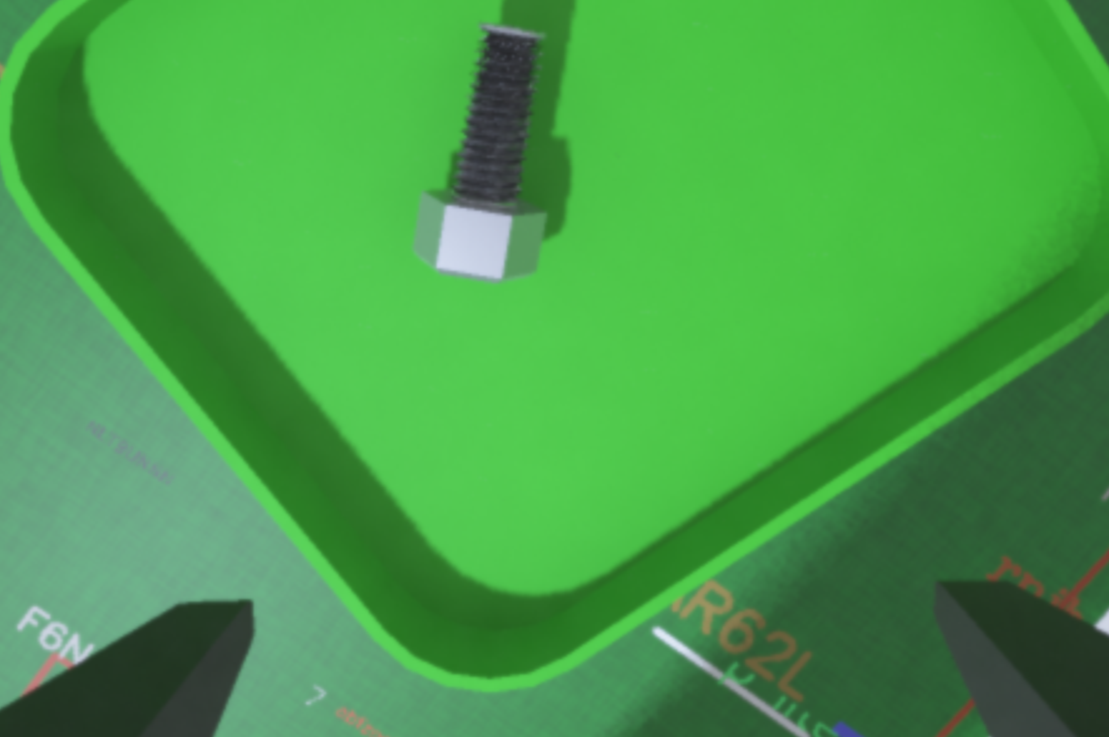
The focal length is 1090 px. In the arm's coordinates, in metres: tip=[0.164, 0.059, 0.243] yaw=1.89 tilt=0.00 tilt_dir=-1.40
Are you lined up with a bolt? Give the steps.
Bolt: at (490, 169)
Spot straight below the gripper: (588, 210)
Gap right in the image ≈ -0.027 m
Gap up in the image ≈ 0.017 m
Image right, in the arm's axes = (cos(yaw), sin(yaw)) = (cos(1.89), sin(1.89)) = (-0.314, 0.949)
Image up, in the arm's axes = (-sin(yaw), cos(yaw)) = (-0.949, -0.314)
Move = gap right * image right + gap up * image up = -0.027 * (-0.314, 0.949) + 0.017 * (-0.949, -0.314) = (-0.008, -0.031) m
Goal = tip + move = (0.164, 0.059) + (-0.008, -0.031) = (0.156, 0.028) m
Length of the move = sqrt((-0.008)^2 + (-0.031)^2) = 0.032 m
Lined up (within 0.02 m)? 0.032 >= 0.02, so no
